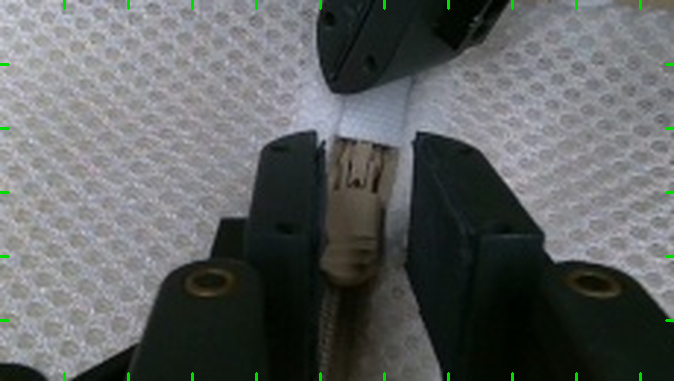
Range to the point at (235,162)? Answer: 0.115 m
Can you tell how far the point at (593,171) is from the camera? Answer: 0.106 m
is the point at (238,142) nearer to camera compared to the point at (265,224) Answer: no
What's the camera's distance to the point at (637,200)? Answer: 0.105 m
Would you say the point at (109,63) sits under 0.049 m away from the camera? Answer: no
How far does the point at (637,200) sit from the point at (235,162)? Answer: 0.068 m
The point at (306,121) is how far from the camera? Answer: 0.114 m
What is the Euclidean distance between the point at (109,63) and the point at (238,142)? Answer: 0.030 m
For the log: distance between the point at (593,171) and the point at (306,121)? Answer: 0.049 m
